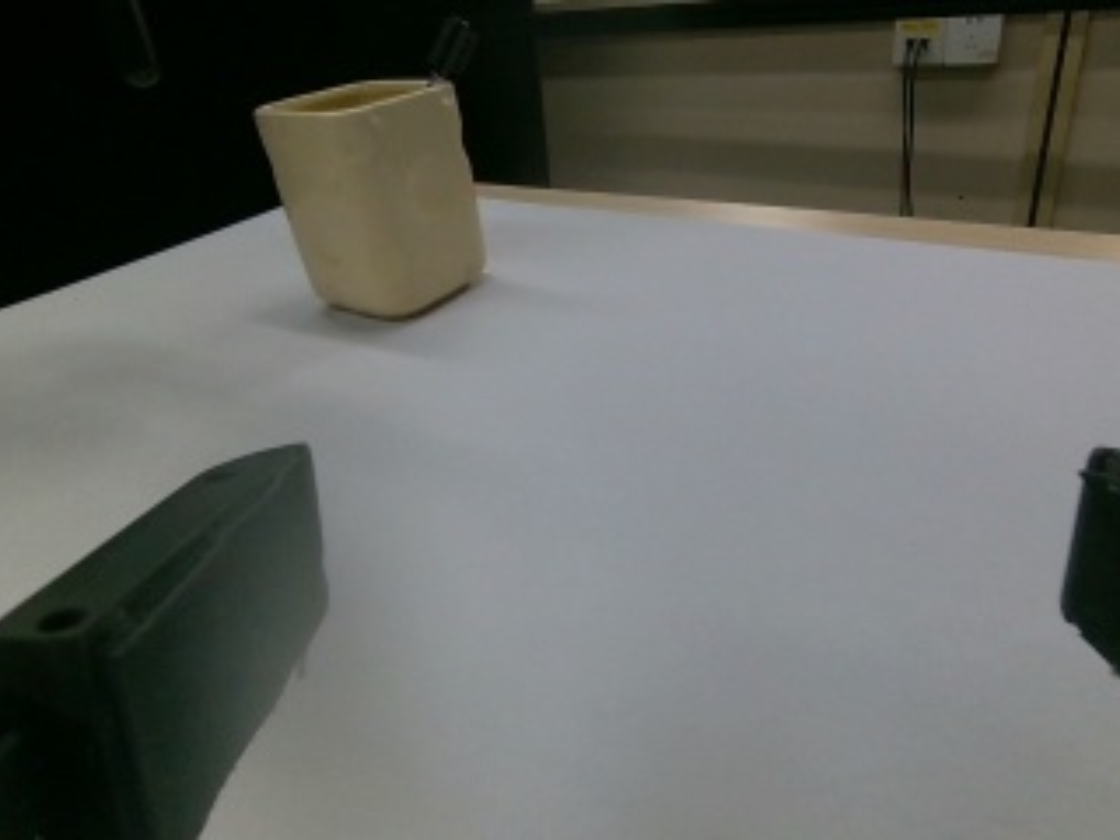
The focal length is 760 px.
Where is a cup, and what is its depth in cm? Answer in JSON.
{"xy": [372, 194], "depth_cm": 37.0}
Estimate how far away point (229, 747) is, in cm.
7.0
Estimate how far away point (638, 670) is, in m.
0.20
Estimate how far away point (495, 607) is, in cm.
22.3
